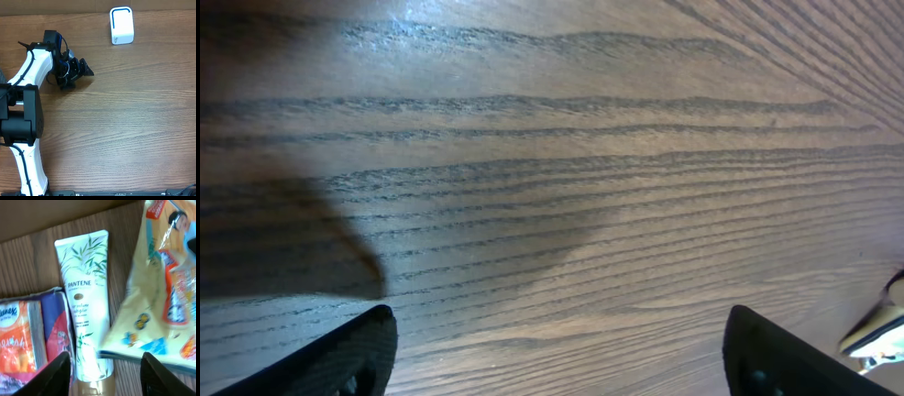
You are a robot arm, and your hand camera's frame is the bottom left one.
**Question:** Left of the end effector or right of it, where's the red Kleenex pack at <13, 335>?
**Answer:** That's left.

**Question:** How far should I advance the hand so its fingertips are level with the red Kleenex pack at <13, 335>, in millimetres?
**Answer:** 86 mm ahead.

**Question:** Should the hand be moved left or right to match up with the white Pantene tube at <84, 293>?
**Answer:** Left, I think.

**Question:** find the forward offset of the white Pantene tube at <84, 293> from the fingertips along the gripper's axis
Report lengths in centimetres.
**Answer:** Approximately 12.5 cm.

